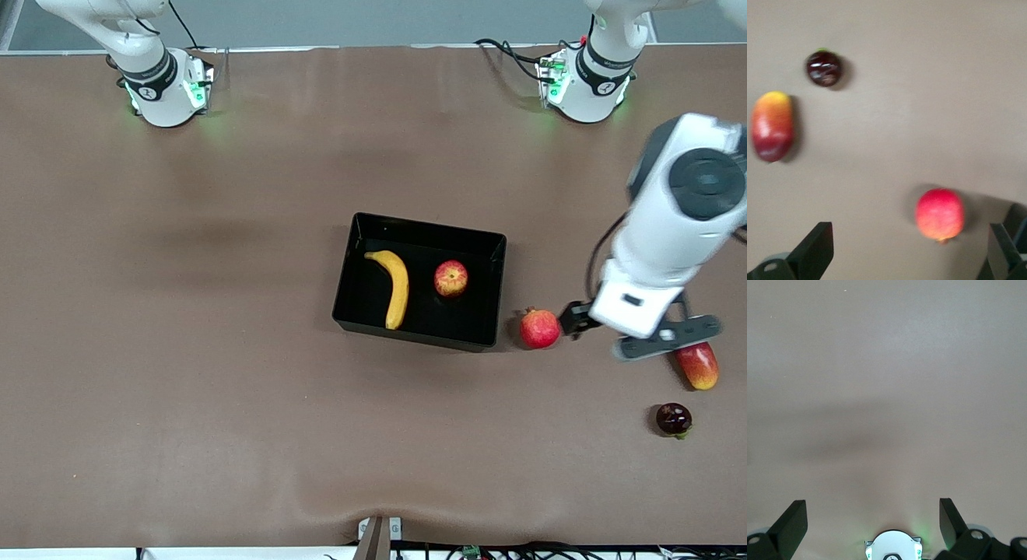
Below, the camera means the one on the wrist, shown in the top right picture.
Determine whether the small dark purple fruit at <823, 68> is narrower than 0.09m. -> yes
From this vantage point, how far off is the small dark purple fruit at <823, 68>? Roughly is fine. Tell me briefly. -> Close to 0.42m.
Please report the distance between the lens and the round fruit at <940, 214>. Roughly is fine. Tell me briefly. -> I'd estimate 0.38m.
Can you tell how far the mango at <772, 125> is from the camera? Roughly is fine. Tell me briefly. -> Approximately 0.43m.
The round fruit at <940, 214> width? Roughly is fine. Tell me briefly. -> Approximately 0.08m.
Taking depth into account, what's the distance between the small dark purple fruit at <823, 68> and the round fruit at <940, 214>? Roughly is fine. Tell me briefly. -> Around 0.29m.
